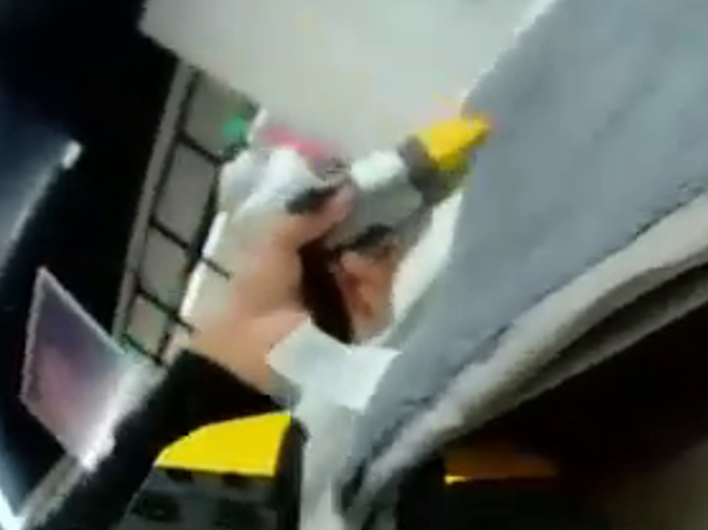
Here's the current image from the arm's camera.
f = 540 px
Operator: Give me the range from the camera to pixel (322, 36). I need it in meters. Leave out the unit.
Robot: 3.28
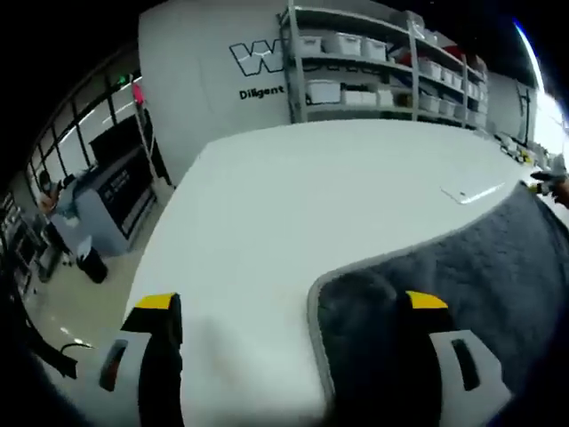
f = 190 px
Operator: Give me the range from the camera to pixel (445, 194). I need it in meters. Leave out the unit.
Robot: 0.23
